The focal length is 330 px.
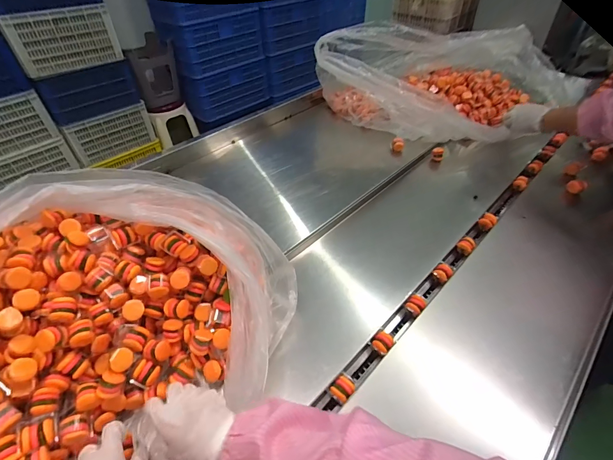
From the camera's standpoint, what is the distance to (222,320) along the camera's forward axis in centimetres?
52.7

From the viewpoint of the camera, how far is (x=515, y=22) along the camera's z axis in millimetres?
1288

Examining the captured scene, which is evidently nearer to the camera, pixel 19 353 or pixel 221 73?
pixel 19 353

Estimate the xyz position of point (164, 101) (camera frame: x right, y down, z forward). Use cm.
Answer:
(-91.8, -83.3, 211.8)

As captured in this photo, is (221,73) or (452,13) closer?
(452,13)

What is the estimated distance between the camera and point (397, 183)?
0.873m

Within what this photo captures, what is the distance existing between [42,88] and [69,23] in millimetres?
342

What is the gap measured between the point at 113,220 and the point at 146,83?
180.0 cm

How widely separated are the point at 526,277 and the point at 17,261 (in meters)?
1.057

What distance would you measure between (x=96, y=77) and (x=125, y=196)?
1.645 meters

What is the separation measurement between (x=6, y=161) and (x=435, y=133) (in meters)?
2.016

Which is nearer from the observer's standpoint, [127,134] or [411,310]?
[411,310]

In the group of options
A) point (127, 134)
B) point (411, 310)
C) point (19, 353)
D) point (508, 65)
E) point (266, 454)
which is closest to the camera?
point (266, 454)

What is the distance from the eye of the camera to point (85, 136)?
6.039 feet

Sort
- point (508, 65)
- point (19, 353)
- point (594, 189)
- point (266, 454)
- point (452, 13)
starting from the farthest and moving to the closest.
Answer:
1. point (452, 13)
2. point (508, 65)
3. point (594, 189)
4. point (19, 353)
5. point (266, 454)

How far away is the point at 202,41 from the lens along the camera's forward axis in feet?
6.270

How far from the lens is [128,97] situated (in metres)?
1.894

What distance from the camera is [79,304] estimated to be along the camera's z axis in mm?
484

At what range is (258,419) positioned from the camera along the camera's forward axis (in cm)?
38.7

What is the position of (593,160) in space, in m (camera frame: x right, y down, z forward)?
(0.739, -0.179, 0.844)

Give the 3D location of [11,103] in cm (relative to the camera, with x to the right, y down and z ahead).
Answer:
(-142.3, -61.0, 158.0)

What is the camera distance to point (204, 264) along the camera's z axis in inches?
20.63

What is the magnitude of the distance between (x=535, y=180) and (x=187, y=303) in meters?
0.943
